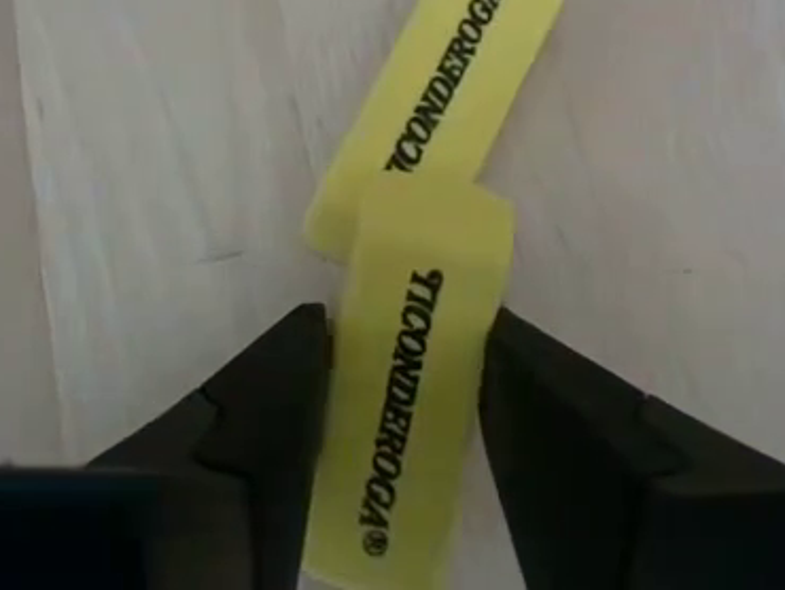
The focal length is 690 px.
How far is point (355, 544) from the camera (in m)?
0.10
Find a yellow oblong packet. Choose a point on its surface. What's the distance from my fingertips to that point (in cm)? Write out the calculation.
Where the fingertips would meet: at (396, 335), depth: about 11.0 cm
Yellow oblong packet: at (489, 5), depth: about 11.0 cm
Forward = object depth - fingertip depth = 11.0 - 11.0 = 0.0 cm
Right of the fingertips: about 1.5 cm
Down from the fingertips: about -5.3 cm
Straight-line distance = sqrt(forward^2 + right^2 + down^2) = sqrt(0.0^2 + 1.5^2 + (-5.3)^2) = 5.5 cm
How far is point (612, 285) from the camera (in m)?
0.11
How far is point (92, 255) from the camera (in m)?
0.11
